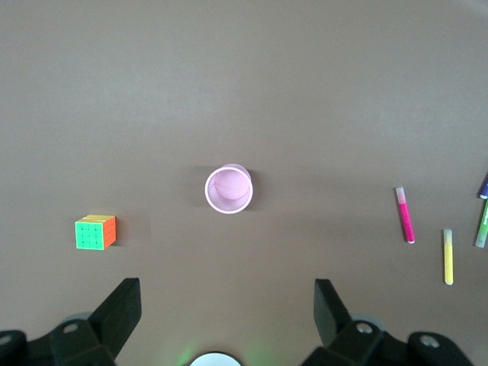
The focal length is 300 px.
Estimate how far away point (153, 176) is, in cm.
65.9
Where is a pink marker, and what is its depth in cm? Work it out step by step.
Position in the image: (405, 215)
Endpoints: (398, 187), (411, 243)
Size in the image = √((411 − 398)² + (243 − 187)²) = 57 px
Physical size ≈ 13.3 cm
Depth = focal length × physical size ÷ size in the image = 300 × 13.3 ÷ 57 = 70.0 cm
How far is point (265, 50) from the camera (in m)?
0.606
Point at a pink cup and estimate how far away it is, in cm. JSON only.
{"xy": [228, 190], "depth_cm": 65.3}
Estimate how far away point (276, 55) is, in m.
0.607
